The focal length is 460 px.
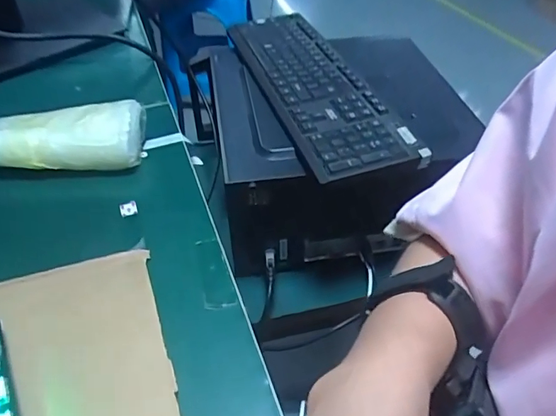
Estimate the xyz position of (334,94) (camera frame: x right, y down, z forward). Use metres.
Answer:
(0.075, -0.152, 0.620)

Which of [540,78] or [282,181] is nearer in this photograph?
[540,78]

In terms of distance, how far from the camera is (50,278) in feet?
0.938

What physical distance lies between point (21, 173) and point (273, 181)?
267 millimetres

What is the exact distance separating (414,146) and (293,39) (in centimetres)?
33.8

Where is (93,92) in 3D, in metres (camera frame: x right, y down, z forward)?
(-0.191, -0.120, 0.478)

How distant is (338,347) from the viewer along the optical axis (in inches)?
24.41

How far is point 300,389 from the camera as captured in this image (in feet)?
1.949

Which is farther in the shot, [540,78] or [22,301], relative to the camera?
[22,301]

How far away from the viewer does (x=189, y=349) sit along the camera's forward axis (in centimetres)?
25.3

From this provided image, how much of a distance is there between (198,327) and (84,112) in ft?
0.695

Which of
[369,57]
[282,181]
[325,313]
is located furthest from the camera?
[369,57]

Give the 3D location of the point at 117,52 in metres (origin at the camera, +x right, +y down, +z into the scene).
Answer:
(-0.177, -0.171, 0.507)

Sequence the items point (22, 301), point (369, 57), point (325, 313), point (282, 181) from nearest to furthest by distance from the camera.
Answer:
point (22, 301), point (282, 181), point (325, 313), point (369, 57)

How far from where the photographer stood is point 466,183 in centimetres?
26.4

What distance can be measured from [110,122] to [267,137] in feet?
0.789

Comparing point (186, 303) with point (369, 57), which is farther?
point (369, 57)

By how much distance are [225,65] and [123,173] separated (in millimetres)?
441

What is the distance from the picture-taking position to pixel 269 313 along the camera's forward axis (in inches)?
23.96

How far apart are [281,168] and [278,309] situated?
19.1 cm

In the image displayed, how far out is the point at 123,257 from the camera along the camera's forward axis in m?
0.298

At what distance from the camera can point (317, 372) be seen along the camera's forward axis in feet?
1.985

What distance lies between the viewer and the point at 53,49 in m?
0.508
